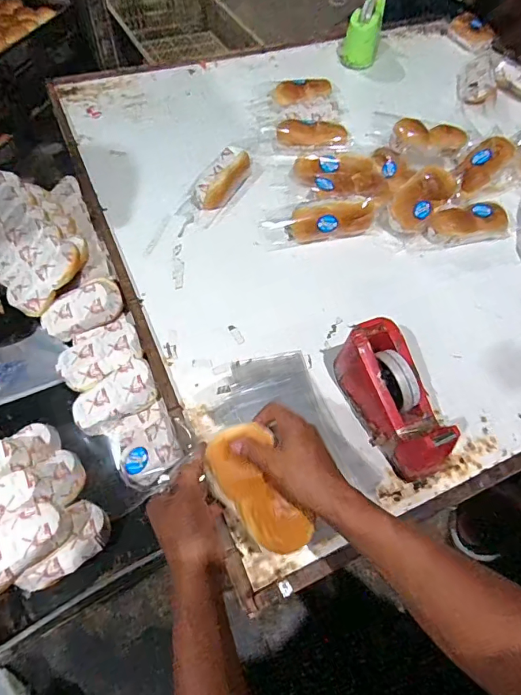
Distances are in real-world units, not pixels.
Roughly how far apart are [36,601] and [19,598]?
0.87 inches

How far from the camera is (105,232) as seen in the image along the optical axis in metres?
0.812

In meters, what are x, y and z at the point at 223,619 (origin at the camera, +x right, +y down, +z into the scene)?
(-0.033, 0.242, 0.392)

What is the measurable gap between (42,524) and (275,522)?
321mm

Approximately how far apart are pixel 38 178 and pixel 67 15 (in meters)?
0.481

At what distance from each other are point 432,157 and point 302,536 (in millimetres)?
807

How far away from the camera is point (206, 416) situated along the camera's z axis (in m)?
0.637

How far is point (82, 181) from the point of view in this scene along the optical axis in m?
0.923

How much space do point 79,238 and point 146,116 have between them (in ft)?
1.294

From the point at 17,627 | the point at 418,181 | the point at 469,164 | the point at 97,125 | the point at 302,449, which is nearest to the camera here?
the point at 302,449

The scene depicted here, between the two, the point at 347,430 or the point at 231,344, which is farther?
the point at 231,344

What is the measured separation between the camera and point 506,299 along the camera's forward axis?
770mm

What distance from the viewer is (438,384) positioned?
677 millimetres

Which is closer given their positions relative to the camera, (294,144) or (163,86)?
(294,144)

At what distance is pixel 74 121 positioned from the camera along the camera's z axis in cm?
100.2

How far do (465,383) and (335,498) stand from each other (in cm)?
36.7

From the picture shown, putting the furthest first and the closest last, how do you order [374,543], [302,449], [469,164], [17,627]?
[469,164]
[17,627]
[302,449]
[374,543]

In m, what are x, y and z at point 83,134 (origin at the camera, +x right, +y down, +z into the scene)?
(-0.392, -0.473, 0.978)

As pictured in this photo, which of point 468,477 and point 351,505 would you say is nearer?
point 351,505

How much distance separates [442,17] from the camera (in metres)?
1.371

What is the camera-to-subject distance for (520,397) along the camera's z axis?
67.5 cm

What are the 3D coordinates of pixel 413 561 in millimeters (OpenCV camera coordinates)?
(135, 189, 388)

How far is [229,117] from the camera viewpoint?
1022 millimetres
